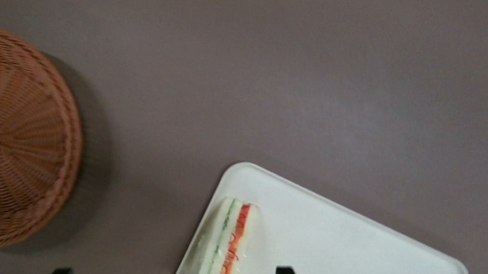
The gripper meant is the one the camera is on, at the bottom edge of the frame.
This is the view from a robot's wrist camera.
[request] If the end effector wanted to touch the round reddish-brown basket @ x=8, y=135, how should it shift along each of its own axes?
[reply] Left: 11.1 in, up: 1.2 in, forward: 12.9 in.
